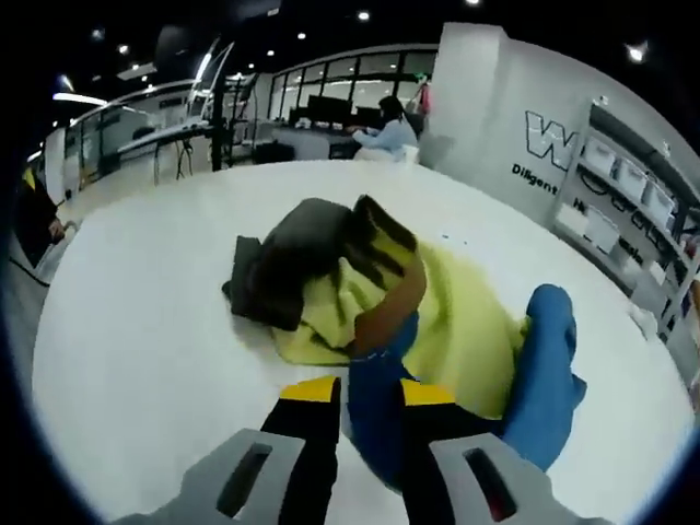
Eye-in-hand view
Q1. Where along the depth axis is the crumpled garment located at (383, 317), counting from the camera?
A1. Roughly 0.4 feet

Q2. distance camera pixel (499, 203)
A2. Roughly 2.3 feet

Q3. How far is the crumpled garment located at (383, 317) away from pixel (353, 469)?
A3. Roughly 0.3 feet

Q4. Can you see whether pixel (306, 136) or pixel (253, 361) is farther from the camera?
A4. Pixel (306, 136)

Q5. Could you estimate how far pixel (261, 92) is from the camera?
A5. Roughly 13.9 feet

